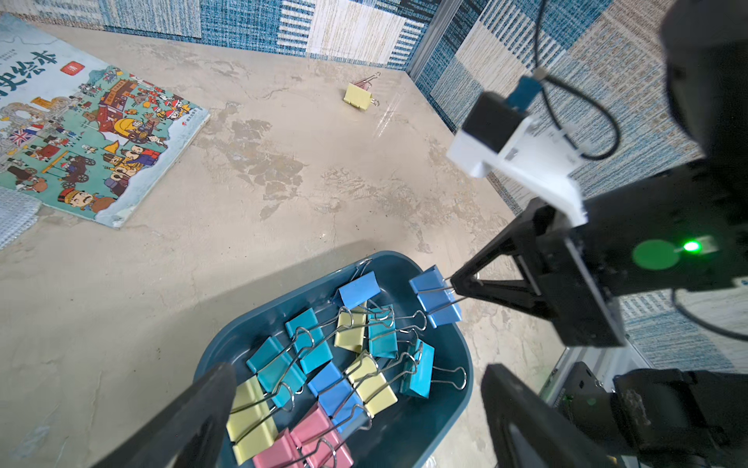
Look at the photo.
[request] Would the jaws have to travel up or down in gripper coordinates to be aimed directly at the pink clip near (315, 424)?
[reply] Down
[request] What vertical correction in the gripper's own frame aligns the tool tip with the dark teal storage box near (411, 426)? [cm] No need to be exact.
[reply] Down 20 centimeters
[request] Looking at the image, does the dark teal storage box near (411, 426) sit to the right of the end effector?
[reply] Yep
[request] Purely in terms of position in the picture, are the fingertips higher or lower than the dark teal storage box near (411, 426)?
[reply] Higher
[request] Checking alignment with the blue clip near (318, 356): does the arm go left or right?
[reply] Left
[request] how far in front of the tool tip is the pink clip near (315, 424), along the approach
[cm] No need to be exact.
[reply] Approx. 7 centimeters
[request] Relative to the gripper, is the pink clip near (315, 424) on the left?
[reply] Yep
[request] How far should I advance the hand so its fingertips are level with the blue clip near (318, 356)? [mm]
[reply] Approx. 112 millimeters
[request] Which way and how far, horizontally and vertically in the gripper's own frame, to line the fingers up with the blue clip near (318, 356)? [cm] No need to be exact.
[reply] Left 4 centimeters / down 13 centimeters
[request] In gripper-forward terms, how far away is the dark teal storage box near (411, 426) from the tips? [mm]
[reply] Approx. 86 millimeters
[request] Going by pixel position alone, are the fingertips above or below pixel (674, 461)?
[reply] Above
